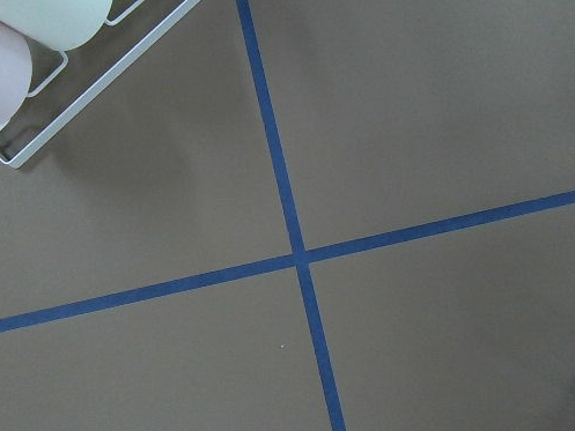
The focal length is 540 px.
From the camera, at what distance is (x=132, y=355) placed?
1.339 ft

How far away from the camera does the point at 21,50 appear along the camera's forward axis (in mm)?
341

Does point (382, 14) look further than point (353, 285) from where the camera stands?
Yes

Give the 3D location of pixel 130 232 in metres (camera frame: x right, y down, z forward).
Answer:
(-0.123, 0.014, 0.421)

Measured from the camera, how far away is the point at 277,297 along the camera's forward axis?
41.1 cm

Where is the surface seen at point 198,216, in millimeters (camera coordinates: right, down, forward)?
(-70, 1, 422)

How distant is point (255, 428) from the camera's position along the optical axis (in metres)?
0.398

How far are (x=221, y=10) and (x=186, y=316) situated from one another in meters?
0.248

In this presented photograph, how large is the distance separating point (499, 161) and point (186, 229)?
250 mm

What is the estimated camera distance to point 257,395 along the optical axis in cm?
40.2

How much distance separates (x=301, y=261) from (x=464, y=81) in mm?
194

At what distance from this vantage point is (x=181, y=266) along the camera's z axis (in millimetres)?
417

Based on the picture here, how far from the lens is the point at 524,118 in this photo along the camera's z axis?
425 millimetres

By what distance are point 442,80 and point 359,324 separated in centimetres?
20.5

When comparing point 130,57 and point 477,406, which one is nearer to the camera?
point 477,406

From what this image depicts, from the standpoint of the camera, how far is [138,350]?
409 millimetres

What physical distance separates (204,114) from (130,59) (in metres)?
0.075

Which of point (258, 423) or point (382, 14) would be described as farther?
point (382, 14)

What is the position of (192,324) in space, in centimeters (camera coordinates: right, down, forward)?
(-7.2, 8.3, 41.0)

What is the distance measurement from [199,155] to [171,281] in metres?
0.101

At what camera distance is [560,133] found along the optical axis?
42.3 centimetres
